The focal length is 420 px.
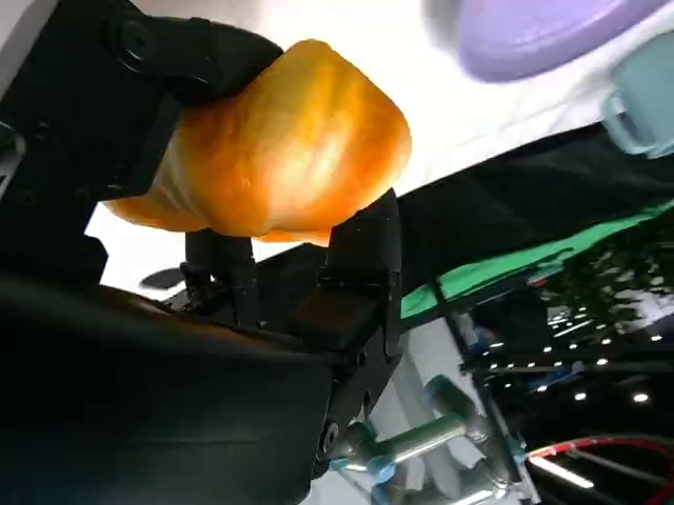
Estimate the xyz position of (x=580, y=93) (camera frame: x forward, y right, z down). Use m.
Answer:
(0.426, 0.254, -0.171)

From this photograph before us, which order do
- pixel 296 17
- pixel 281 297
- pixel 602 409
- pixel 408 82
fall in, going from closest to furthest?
pixel 296 17, pixel 408 82, pixel 281 297, pixel 602 409

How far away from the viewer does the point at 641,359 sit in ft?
14.203

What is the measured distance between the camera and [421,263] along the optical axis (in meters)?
0.848

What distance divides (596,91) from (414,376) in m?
1.486

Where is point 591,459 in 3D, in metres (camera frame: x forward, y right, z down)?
(4.108, 2.552, 2.048)

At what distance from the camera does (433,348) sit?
1.706m

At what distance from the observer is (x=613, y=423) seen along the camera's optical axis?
4.234 meters

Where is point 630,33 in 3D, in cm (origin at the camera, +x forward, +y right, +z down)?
(34.8, 24.9, -19.1)

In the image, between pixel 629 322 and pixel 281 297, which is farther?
pixel 629 322

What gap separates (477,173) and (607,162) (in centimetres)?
28.1

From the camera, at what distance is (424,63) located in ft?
0.878

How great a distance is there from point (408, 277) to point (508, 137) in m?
0.425

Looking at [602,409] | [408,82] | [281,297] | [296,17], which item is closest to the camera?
[296,17]

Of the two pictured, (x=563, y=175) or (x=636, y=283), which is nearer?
(x=563, y=175)

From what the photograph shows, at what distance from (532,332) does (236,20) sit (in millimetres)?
3129

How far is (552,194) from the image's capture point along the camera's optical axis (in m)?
0.880

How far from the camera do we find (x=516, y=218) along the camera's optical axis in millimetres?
870

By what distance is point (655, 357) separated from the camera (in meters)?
4.208

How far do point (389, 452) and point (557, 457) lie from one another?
13.590 ft

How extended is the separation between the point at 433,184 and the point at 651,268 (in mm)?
3539

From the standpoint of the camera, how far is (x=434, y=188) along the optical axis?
0.898 m

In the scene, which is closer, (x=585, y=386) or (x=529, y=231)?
(x=529, y=231)
